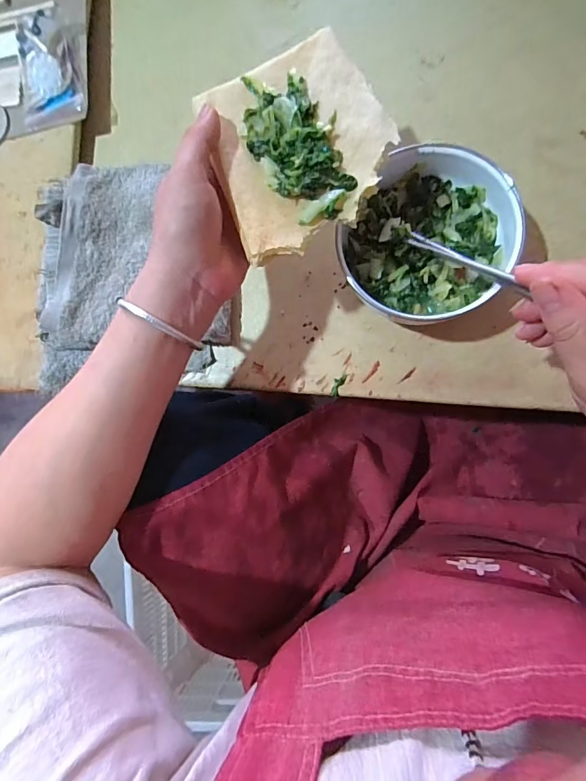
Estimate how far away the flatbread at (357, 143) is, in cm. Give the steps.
Edge pixels: (230, 212), (395, 123)
True size ≈ 13.3 cm
Size in the image = sqrt((395 - 230)^2 + (212 - 123)^2) = 187 px
Focal length ≈ 410 px
Distance = focal length * true size / size in the image = 410 * 13.3 / 187 = 29.2 cm
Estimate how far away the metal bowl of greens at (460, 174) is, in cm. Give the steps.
Edge pixels: (335, 234), (526, 234)
True size ≈ 16.4 cm
Size in the image = 526 - 335 = 191 px
Distance = focal length * true size / size in the image = 410 * 16.4 / 191 = 35.2 cm
